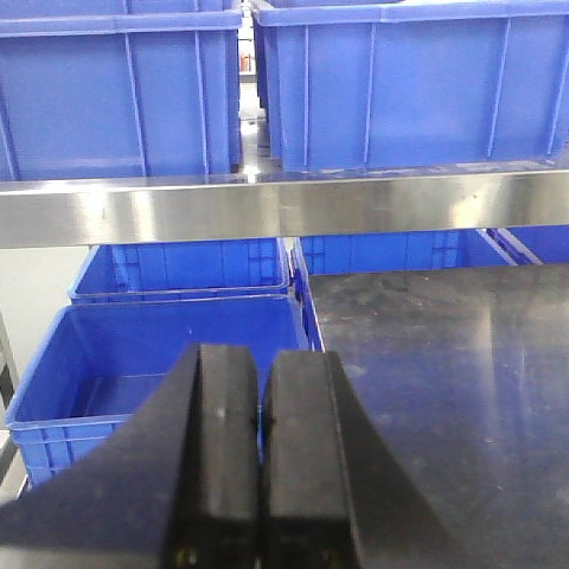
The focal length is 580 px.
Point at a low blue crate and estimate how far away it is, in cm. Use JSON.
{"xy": [103, 356], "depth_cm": 108.6}
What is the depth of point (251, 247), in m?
1.328
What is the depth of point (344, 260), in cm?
129.5
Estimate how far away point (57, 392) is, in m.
0.951
